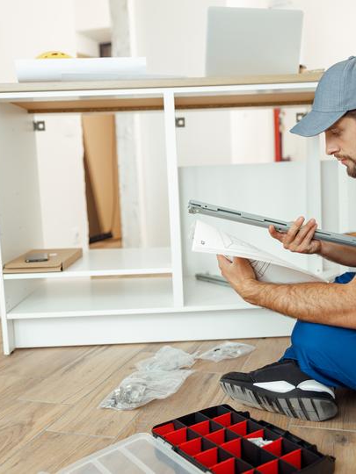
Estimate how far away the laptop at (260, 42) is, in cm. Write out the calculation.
Opposite edges: (205, 41), (301, 41)
True size ≈ 30.0 cm
Size in the image = 301 - 205 = 96 px
Focal length ≈ 530 px
Distance = focal length × true size / size in the image = 530 × 30.0 / 96 = 165.6 cm
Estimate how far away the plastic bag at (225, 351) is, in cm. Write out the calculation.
Opposite edges: (196, 357), (253, 346)
True size ≈ 18.2 cm
Size in the image = √((253 - 196)² + (357 - 346)²) = 58 px
Distance = focal length × true size / size in the image = 530 × 18.2 / 58 = 166.3 cm
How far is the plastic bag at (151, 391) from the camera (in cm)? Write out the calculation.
Opposite edges: (99, 405), (192, 372)
True size ≈ 25.3 cm
Size in the image = √((192 - 99)² + (405 - 372)²) = 99 px
Distance = focal length × true size / size in the image = 530 × 25.3 / 99 = 135.4 cm
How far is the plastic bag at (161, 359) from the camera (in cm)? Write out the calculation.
Opposite edges: (137, 363), (193, 363)
True size ≈ 16.7 cm
Size in the image = 193 - 137 = 56 px
Distance = focal length × true size / size in the image = 530 × 16.7 / 56 = 158.1 cm
